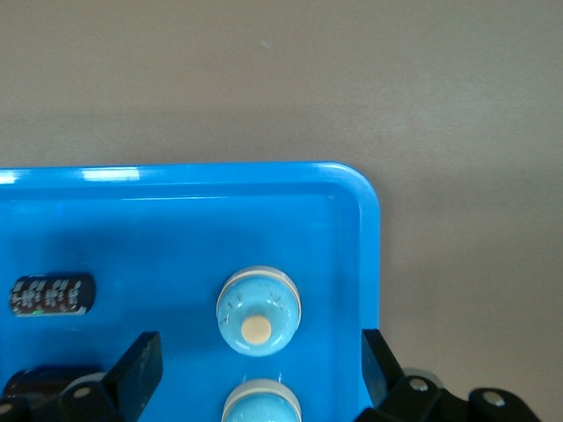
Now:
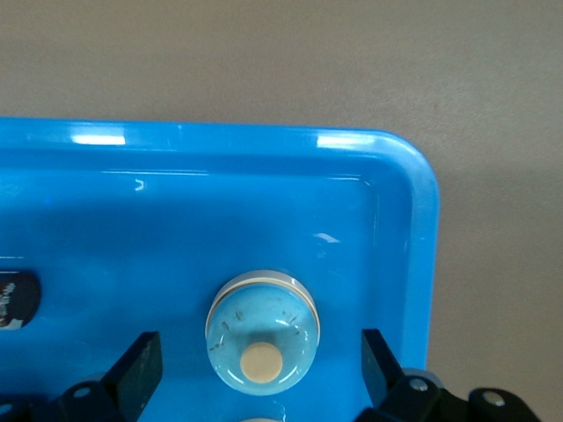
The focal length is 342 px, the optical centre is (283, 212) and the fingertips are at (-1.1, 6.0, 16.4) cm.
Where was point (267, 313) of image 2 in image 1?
[259, 295]
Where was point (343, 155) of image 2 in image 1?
[308, 180]
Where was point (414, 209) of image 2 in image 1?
[361, 216]
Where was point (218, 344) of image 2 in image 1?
[226, 318]
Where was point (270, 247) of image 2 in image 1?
[261, 248]
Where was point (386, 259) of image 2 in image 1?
[346, 253]
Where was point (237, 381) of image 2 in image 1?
[240, 346]
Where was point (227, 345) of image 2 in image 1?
[232, 319]
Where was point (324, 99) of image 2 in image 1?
[295, 138]
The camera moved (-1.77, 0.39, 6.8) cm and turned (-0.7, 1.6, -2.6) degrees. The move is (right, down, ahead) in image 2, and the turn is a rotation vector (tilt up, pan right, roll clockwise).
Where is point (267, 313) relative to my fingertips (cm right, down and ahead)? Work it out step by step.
Same point in image 1: (259, 295)
Lens distortion: small
With the camera's turn undone = (259, 295) rotated by (0.7, -1.6, 2.6) degrees = (246, 289)
Shift in y = 289 - 313 = -24 px
Pixels from centre = 289 - 212 = 77 px
Depth = (focal length * move down - pixels from centre * move ahead) / shift = (342 * 0.39 - 77 * 6.8) / (-24) = (133.38 - 523.6) / (-24) = -390.22 / (-24) = 16.3 cm
Right of the camera = (x - centre x) * depth / focal length = (267 - 283) * 16.3 / 342 = -0.8 cm
Down from the camera = (y - centre y) * depth / focal length = (313 - 212) * 16.3 / 342 = 4.8 cm
Offset = (right, down, depth) - fingertips = (-0.8, 4.8, 16.3) - (-1.1, 6.0, 16.4) = (0.3, -1.2, -0.1) cm
Would closing now pinch that exact spot? maybe
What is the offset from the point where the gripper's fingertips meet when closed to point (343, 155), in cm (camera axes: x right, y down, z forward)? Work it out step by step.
Same point in image 1: (308, 180)
Lens distortion: small
With the camera's turn undone = (308, 180) rotated by (0.7, -1.6, 2.6) degrees = (300, 177)
Shift in x = 300 - 343 = -43 px
Pixels from centre = 300 - 283 = 17 px
Depth = (focal length * move right - pixels from centre * move ahead) / shift = (342 * (-1.77) - 17 * 6.8) / (-43) = (-605.34 - 115.6) / (-43) = -720.94 / (-43) = 16.8 cm
Right of the camera = (x - centre x) * depth / focal length = (343 - 283) * 16.8 / 342 = 2.9 cm
Down from the camera = (y - centre y) * depth / focal length = (155 - 212) * 16.8 / 342 = -2.8 cm
Offset = (right, down, depth) - fingertips = (2.9, -2.8, 16.8) - (-1.1, 6.0, 16.4) = (4.0, -8.8, 0.4) cm
Would closing now pinch that exact spot? no
